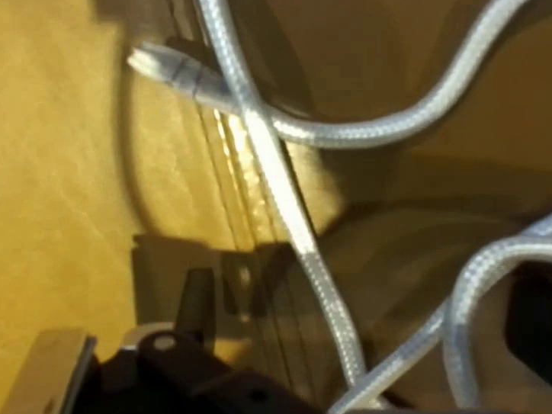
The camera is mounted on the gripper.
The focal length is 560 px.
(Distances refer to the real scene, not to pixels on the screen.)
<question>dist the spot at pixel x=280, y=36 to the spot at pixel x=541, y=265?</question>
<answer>9.1cm.</answer>
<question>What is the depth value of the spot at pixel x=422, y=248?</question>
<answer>15.2cm.</answer>
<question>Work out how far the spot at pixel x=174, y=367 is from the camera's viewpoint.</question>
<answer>10.5cm.</answer>
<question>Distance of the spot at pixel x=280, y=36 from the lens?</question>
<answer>13.8cm.</answer>
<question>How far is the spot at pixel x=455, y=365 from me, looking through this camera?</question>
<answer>14.8cm.</answer>
